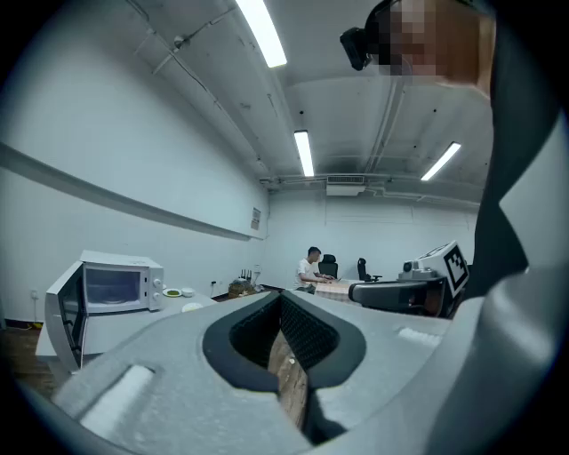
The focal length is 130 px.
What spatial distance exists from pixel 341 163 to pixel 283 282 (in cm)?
360.5

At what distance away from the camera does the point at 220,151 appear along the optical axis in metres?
2.157

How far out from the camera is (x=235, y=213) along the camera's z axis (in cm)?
274.3

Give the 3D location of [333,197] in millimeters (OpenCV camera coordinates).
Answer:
(1561, -826, 3809)

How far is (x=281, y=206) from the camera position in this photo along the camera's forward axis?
4.223m

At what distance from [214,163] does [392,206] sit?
15.165 ft

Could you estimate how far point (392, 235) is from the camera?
315.0 centimetres

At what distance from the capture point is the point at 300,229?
3897 millimetres

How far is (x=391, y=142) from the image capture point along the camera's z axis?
6.724 feet

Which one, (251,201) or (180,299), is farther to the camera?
(251,201)

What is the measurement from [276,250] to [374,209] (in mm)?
3134

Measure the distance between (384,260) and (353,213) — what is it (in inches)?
62.64

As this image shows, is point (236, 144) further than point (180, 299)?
Yes

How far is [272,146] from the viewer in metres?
2.663

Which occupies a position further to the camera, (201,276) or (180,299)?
(201,276)

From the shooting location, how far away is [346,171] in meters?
3.383

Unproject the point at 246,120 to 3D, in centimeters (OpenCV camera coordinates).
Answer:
(-62.0, -188.1, 200.3)
